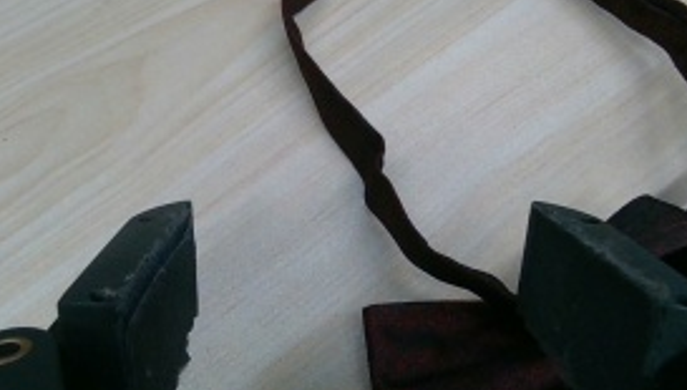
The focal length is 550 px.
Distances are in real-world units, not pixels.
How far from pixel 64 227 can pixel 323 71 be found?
0.298 ft

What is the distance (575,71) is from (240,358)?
13.0cm

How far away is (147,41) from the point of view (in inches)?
7.21

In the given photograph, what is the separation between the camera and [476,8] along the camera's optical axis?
18.5 cm

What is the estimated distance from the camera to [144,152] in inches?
6.38

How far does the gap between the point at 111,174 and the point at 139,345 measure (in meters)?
0.102

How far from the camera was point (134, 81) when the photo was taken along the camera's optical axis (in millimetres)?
175

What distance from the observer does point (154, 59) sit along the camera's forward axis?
179 mm

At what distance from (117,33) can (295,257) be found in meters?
0.105

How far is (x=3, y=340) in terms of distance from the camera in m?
0.066

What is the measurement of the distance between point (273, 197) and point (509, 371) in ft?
0.254

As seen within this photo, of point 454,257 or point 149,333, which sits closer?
point 149,333

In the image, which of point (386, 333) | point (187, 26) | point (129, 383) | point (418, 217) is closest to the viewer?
point (129, 383)

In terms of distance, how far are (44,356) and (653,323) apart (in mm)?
74

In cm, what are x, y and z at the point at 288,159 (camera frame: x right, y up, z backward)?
(-1.6, 1.0, -16.0)

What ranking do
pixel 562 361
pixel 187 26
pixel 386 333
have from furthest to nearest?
1. pixel 187 26
2. pixel 386 333
3. pixel 562 361

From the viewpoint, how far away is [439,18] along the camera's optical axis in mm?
184

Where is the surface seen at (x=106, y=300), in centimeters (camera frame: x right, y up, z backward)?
(-2.9, -1.3, -6.6)

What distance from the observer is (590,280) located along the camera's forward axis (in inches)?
3.22

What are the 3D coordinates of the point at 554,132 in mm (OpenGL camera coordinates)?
(61, 18, -162)

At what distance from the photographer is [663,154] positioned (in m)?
0.157

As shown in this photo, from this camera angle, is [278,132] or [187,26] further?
[187,26]

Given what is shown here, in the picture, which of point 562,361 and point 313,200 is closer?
point 562,361
